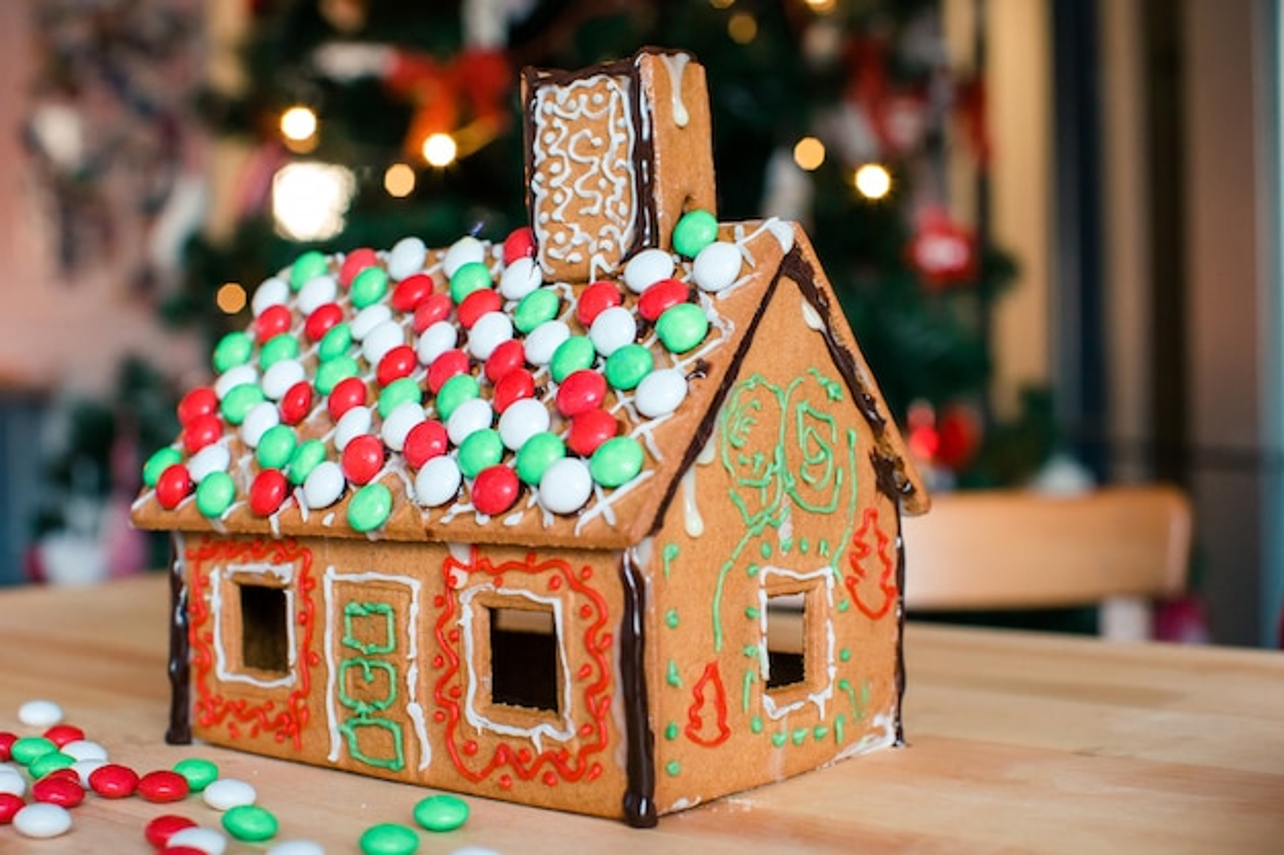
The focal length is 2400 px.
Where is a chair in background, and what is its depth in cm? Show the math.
Position in the image: (1051, 552)
Edges: (905, 556), (1188, 550)
Apparent size = sqrt((1188 - 905)**2 + (556 - 550)**2) = 283 px
True size ~ 25.0 cm
Depth = focal length * true size / apparent size = 2400 * 25.0 / 283 = 212.0 cm
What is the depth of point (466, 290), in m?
1.383
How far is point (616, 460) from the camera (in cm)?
121.0
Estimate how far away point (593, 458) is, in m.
1.218
